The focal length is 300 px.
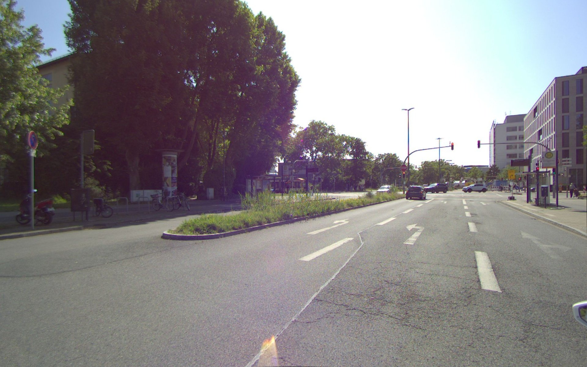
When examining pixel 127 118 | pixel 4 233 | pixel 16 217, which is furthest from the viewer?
pixel 127 118

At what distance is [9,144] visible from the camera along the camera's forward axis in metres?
10.4

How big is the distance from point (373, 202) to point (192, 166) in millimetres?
21294

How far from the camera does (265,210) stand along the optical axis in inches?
442

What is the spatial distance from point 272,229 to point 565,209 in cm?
1692

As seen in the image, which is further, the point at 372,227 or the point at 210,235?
the point at 372,227

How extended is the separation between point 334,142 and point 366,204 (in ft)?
191

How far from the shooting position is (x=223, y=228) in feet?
27.8

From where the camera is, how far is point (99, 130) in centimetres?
2701

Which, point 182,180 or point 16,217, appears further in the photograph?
point 182,180

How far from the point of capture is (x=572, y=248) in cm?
718

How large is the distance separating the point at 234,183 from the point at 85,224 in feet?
97.3

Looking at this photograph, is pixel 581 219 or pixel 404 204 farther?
pixel 404 204

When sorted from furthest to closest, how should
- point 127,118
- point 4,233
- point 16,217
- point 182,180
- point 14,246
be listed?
point 182,180 > point 127,118 > point 16,217 > point 4,233 > point 14,246

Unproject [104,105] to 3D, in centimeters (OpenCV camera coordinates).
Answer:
(-1285, -516, 2027)

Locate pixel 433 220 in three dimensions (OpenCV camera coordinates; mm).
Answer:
(5575, 1374, 12220)

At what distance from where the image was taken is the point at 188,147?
3102cm

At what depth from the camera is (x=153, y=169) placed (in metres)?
27.6

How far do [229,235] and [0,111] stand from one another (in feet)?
25.6

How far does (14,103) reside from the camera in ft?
34.6

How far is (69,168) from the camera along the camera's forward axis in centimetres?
2306

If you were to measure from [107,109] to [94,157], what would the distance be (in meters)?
6.91

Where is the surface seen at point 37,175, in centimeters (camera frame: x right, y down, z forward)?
(-1939, -78, 2262)
